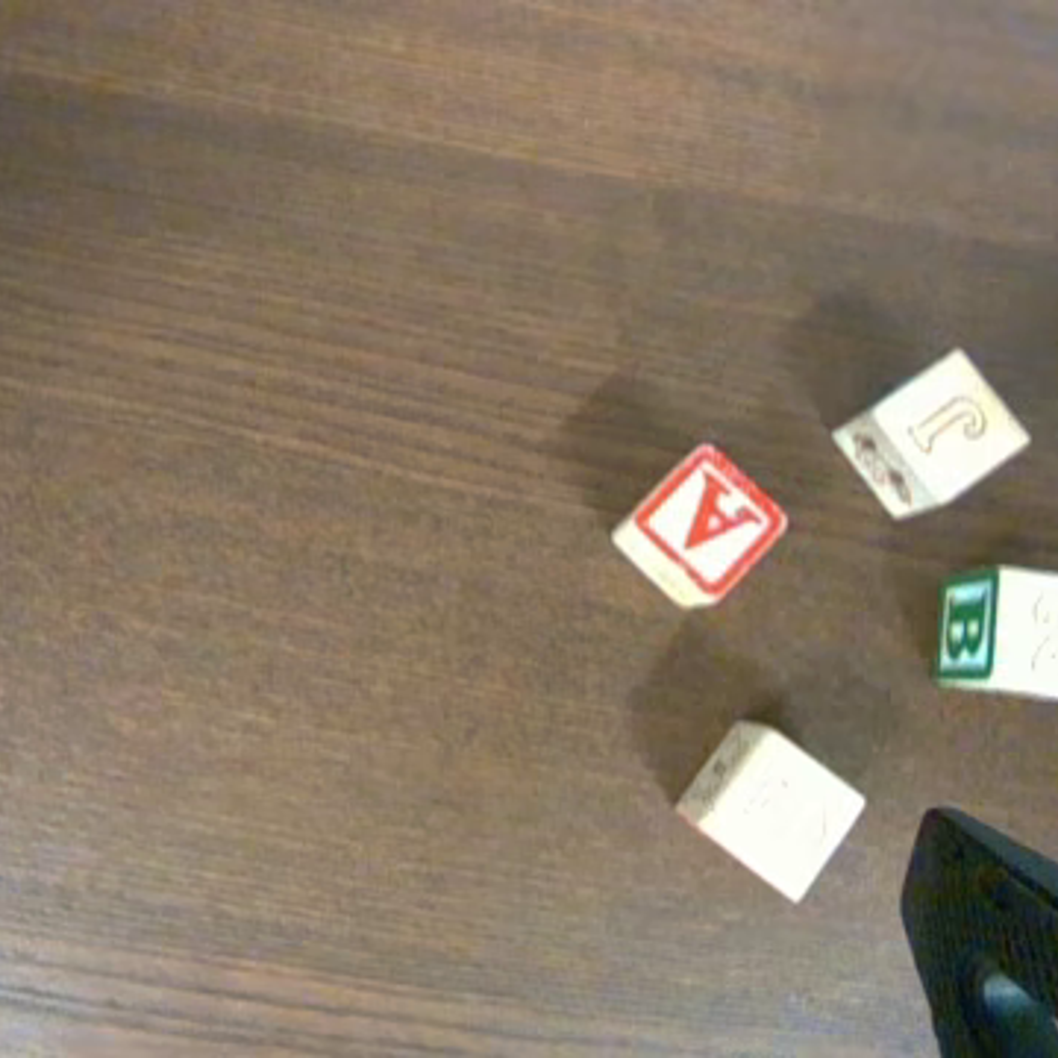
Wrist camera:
Operator: need width of the pale block at (709,524)
[cm] Format: JSON
Robot: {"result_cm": 3.7}
Operator: Please estimate how far the faintly marked block at (768,803) lies from the pale block at (709,524). [cm] Format: JSON
Robot: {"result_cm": 7.0}
Operator: From the camera, how far is the faintly marked block at (768,803) (cm)? Format: JSON
Robot: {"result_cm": 23.3}
